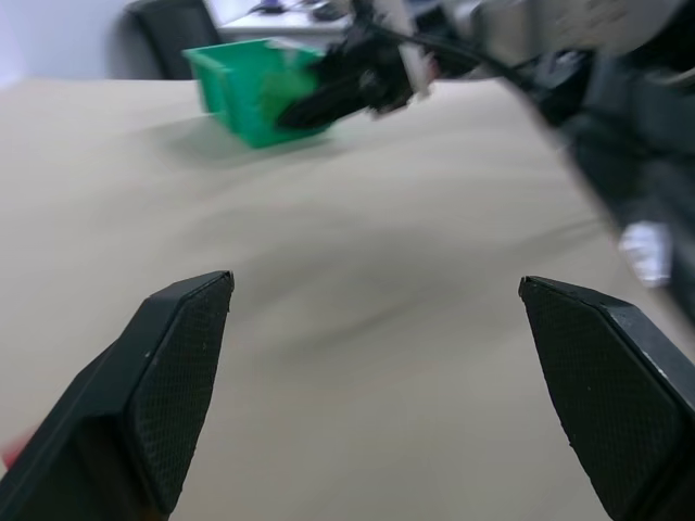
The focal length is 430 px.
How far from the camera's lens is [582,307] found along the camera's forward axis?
0.256 ft

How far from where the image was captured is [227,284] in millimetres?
99

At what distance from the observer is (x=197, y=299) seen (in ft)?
0.26

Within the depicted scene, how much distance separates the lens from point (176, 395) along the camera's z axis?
69 millimetres

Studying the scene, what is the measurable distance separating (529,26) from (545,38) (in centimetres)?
1.4

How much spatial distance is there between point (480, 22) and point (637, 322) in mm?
285

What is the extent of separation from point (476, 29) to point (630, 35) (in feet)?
0.31

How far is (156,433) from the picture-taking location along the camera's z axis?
63 millimetres

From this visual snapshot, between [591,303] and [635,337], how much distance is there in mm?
11

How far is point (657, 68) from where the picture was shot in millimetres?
289

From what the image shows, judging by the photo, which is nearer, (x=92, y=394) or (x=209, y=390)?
(x=92, y=394)

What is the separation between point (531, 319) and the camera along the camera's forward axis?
10.0cm

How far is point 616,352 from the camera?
6.8cm

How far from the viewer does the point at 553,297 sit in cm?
8.9

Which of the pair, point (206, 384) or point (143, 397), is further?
point (206, 384)

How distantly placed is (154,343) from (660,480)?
7.7 cm

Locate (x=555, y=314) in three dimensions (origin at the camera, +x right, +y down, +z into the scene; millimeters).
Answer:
(43, 11, 88)

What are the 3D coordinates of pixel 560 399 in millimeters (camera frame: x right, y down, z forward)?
(42, 27, 84)

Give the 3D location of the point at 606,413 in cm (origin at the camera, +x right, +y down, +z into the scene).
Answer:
(4.3, 2.5, 7.0)

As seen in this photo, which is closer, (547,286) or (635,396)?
(635,396)
